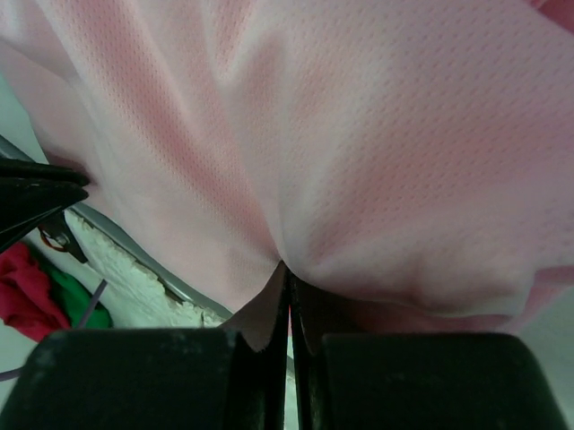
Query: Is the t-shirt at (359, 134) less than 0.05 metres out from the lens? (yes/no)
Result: No
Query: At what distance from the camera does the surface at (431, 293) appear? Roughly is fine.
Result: 0.09 metres.
